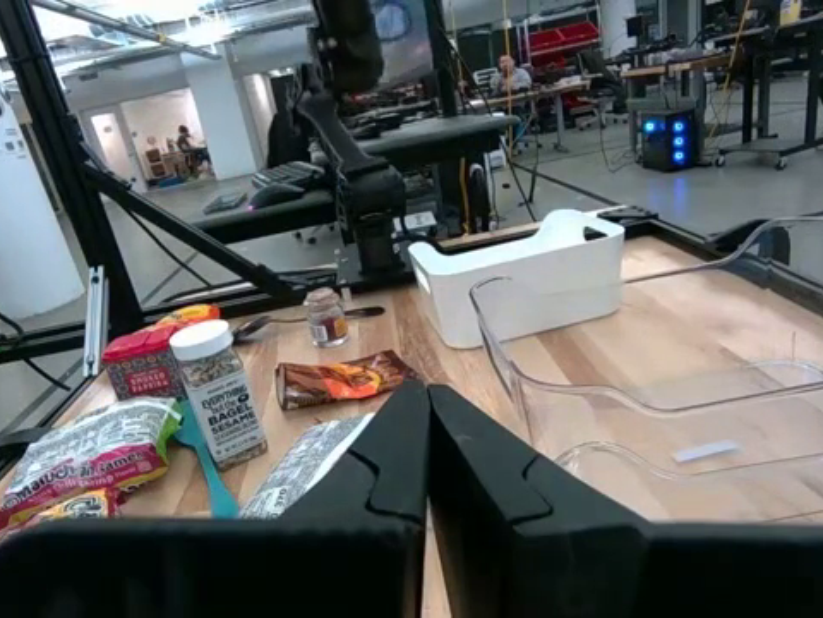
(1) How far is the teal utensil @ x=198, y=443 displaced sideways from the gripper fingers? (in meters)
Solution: 0.16 m to the left to line up with the teal utensil @ x=198, y=443.
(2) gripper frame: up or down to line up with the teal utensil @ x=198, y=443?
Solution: In the gripper's frame, the vertical direction toward the teal utensil @ x=198, y=443 is down.
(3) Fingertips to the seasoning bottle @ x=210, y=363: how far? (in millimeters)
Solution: That's about 327 mm.
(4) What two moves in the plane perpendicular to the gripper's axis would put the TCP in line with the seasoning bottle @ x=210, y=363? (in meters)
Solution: Aligning the claw with the seasoning bottle @ x=210, y=363 in the gripper frame takes 0.13 m to the left and 0.12 m down.
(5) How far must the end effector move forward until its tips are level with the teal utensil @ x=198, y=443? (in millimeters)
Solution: 303 mm along the approach axis.
